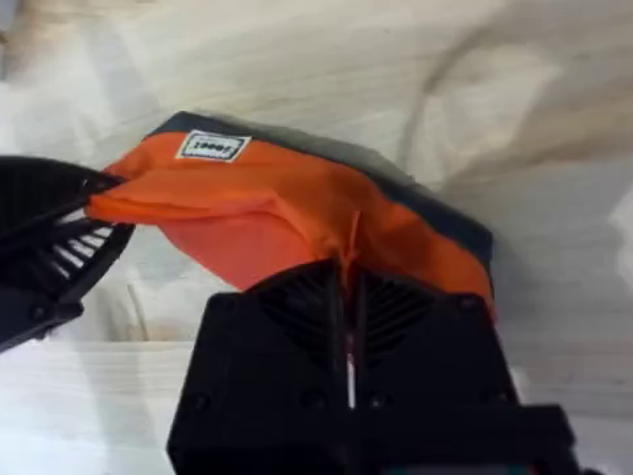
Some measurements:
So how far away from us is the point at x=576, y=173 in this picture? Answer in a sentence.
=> The depth of the point at x=576, y=173 is 22.9 centimeters.
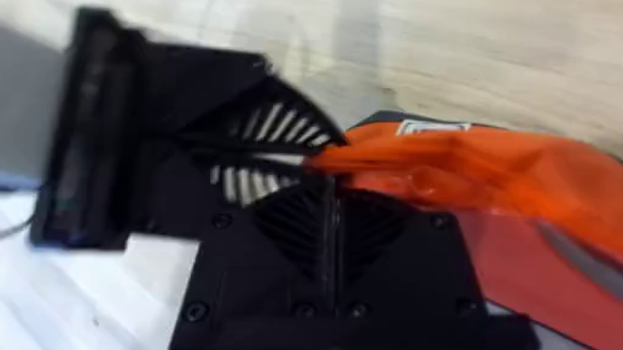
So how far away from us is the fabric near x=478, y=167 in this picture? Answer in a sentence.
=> The depth of the fabric near x=478, y=167 is 18.8 centimeters.
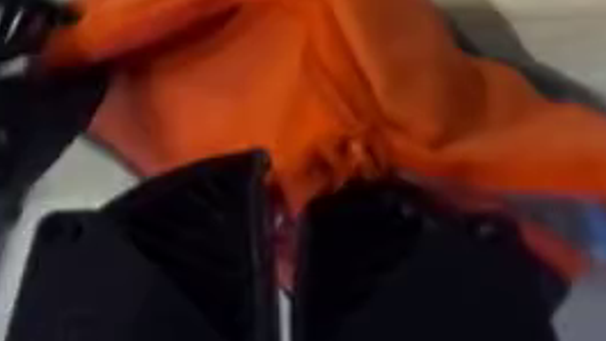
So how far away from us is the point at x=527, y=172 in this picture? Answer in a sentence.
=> The depth of the point at x=527, y=172 is 19.9 centimeters.
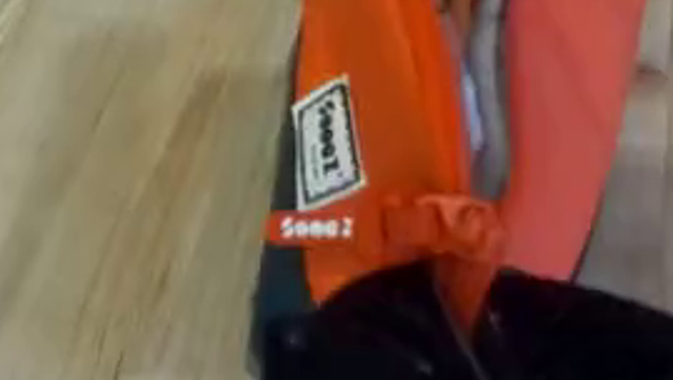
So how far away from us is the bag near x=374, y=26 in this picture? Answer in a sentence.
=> The depth of the bag near x=374, y=26 is 21.3 centimeters.
